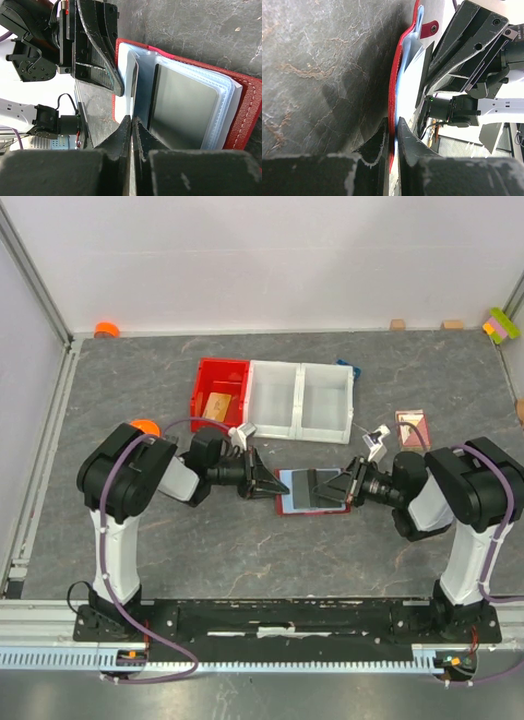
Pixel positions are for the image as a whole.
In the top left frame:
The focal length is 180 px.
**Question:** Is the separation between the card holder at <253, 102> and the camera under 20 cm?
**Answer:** yes

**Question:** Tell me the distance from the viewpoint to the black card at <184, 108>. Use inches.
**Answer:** About 4.5 in from the camera.

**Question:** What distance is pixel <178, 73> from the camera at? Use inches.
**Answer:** Depth: 4.7 in.

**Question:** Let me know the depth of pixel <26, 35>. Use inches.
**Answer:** Roughly 10.4 in from the viewpoint.

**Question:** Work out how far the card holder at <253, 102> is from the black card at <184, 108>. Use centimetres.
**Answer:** Roughly 4.0 cm.

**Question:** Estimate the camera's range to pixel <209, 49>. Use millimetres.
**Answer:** 121 mm.

